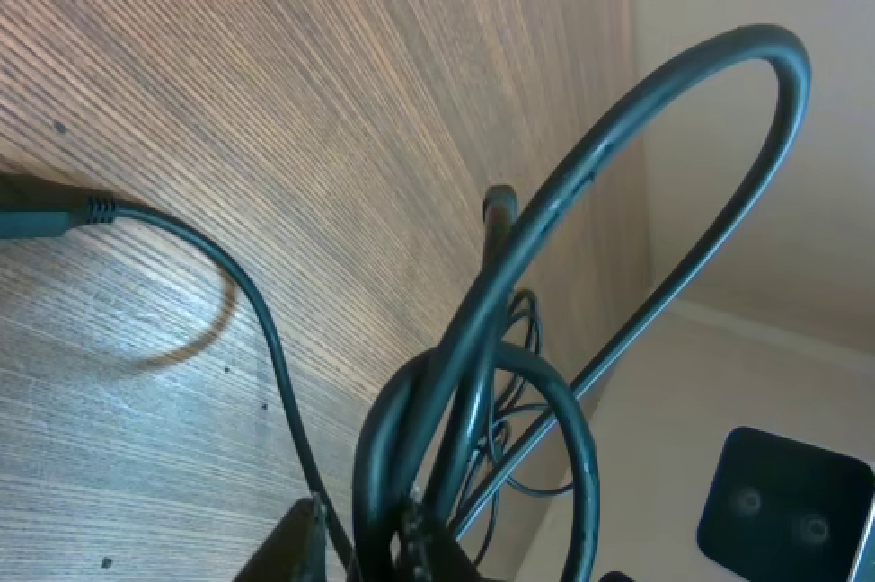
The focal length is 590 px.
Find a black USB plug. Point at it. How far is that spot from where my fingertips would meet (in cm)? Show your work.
Where the fingertips would meet: at (365, 531), depth ≈ 9.5 cm
Black USB plug: at (8, 205), depth ≈ 15.4 cm
Ahead = object depth - fingertip depth = 15.4 - 9.5 = 5.9 cm
Right of the fingertips ≈ -9.6 cm
Down from the fingertips ≈ -6.6 cm
Distance = sqrt(ahead^2 + right^2 + down^2) = sqrt(5.9^2 + (-9.6)^2 + (-6.6)^2) = 13.1 cm
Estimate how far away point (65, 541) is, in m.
0.217
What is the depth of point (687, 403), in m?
0.851
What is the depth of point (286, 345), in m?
0.279
